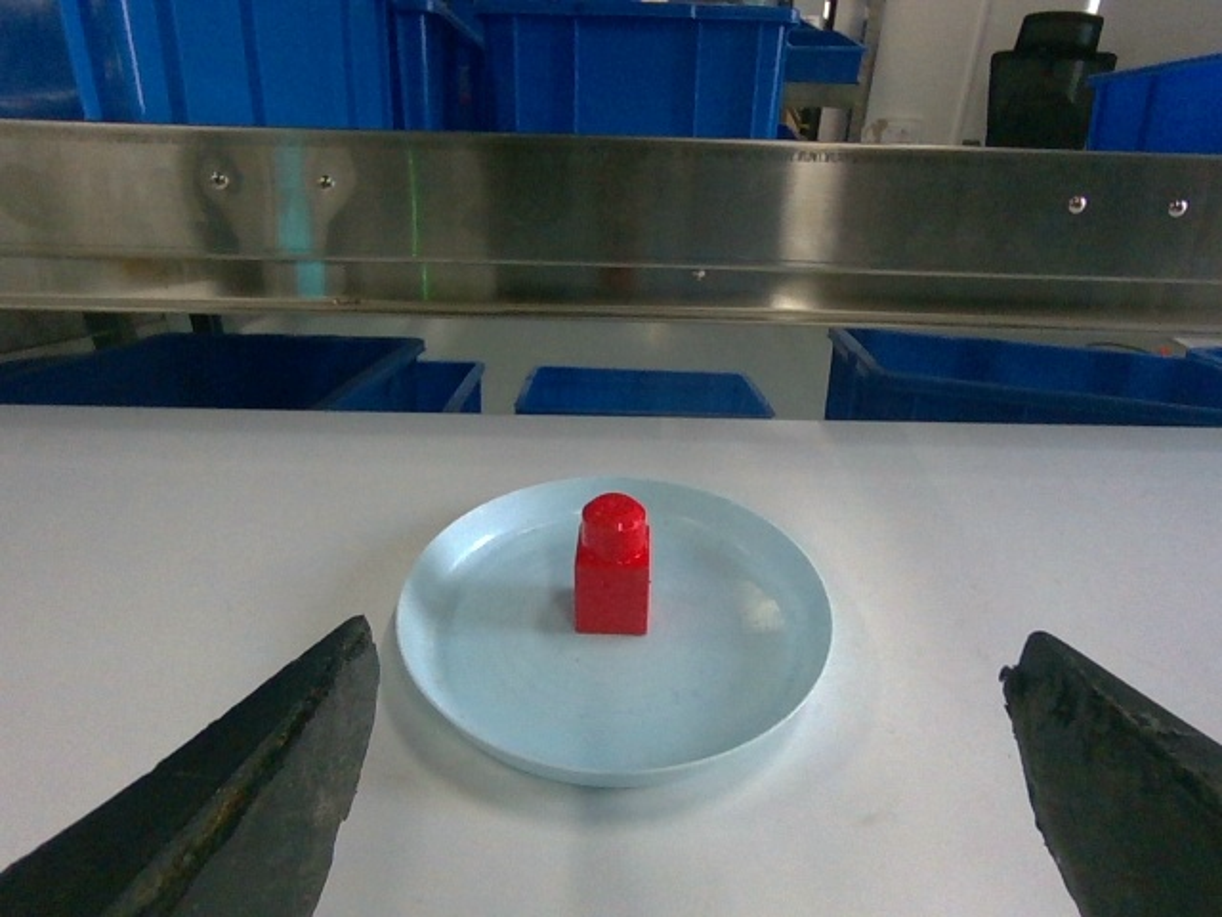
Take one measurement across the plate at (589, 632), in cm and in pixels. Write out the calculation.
Actual size: about 18.0 cm
Edges: (398, 632), (831, 632)
Size in the image = 831 - 398 = 433 px
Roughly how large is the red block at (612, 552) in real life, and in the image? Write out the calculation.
Actual size: about 6.1 cm
Edges: (612, 493), (612, 633)
Size in the image = 633 - 493 = 140 px
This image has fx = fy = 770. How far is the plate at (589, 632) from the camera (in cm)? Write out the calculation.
Depth = focal length * actual size / size in the image = 770 * 18.0 / 433 = 32.0 cm
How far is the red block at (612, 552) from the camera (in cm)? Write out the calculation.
Depth = focal length * actual size / size in the image = 770 * 6.1 / 140 = 33.5 cm
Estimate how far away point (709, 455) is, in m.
0.48
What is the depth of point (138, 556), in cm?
37.9
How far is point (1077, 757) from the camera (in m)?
0.09
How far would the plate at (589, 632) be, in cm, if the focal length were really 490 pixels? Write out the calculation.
Depth = focal length * actual size / size in the image = 490 * 18.0 / 433 = 20.4 cm
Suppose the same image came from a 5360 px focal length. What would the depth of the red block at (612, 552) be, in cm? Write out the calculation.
Depth = focal length * actual size / size in the image = 5360 * 6.1 / 140 = 233.5 cm
